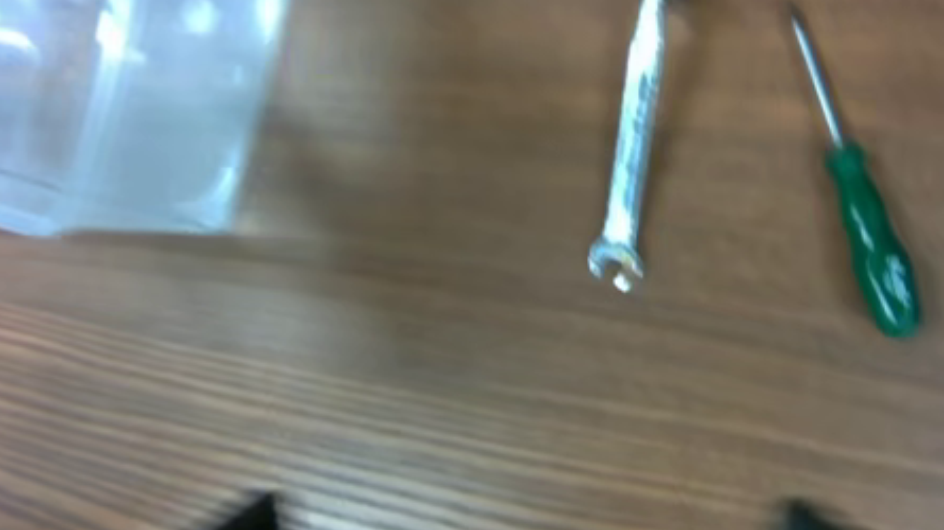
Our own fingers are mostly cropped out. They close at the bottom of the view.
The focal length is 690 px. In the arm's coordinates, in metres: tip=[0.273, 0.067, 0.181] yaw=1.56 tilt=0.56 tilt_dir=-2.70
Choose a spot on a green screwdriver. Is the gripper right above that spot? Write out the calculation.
Green screwdriver: pixel (883, 268)
Spot straight below the gripper: (655, 393)
Gap right in the picture: about 0.081 m
Gap up in the picture: about 0.049 m
Picture right, in the arm's axes = (cos(yaw), sin(yaw)) = (cos(1.56), sin(1.56)) = (0.011, 1.000)
Picture up, in the arm's axes = (-sin(yaw), cos(yaw)) = (-1.000, 0.011)
Move = gap right * picture right + gap up * picture up = 0.081 * (0.011, 1.000) + 0.049 * (-1.000, 0.011) = (-0.048, 0.082) m
New position = tip + move = (0.273, 0.067) + (-0.048, 0.082) = (0.225, 0.149) m
Length of the move = sqrt((-0.048)^2 + 0.082^2) = 0.095 m
Lined up (within 0.02 m)? 0.095 >= 0.02, so no
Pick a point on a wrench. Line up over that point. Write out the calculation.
Wrench: pixel (614, 255)
Spot straight below the gripper: (655, 393)
Gap right in the picture: about -0.017 m
Gap up in the picture: about 0.056 m
Picture right, in the arm's axes = (cos(yaw), sin(yaw)) = (cos(1.56), sin(1.56)) = (0.011, 1.000)
Picture up, in the arm's axes = (-sin(yaw), cos(yaw)) = (-1.000, 0.011)
Move = gap right * picture right + gap up * picture up = -0.017 * (0.011, 1.000) + 0.056 * (-1.000, 0.011) = (-0.056, -0.016) m
New position = tip + move = (0.273, 0.067) + (-0.056, -0.016) = (0.217, 0.051) m
Length of the move = sqrt((-0.056)^2 + (-0.016)^2) = 0.058 m
Lined up before the move (within 0.02 m)? 0.058 >= 0.02, so no
